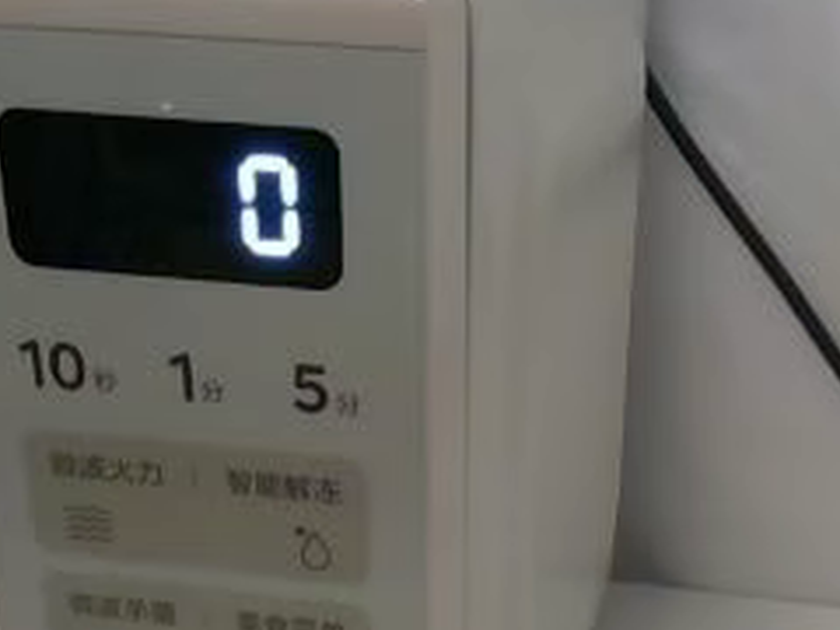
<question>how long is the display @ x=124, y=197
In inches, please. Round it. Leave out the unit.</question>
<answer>2</answer>
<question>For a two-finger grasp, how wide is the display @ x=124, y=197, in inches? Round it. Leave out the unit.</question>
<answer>1</answer>
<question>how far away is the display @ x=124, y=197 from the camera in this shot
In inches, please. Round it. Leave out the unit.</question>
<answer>8</answer>
